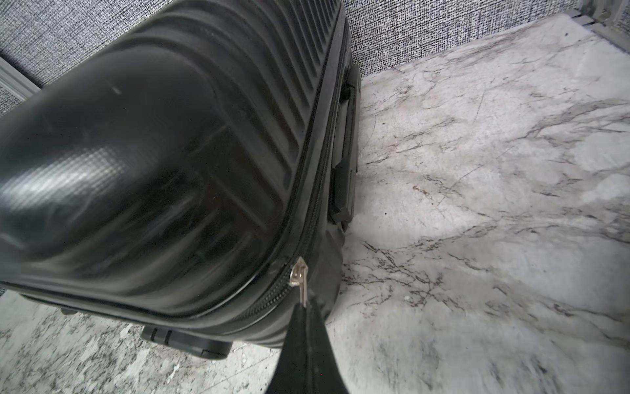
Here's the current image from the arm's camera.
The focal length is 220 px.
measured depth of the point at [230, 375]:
21.4 cm
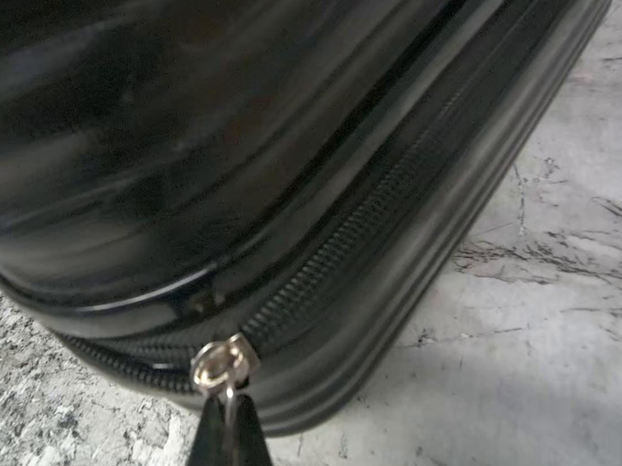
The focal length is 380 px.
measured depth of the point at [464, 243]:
22.4 cm
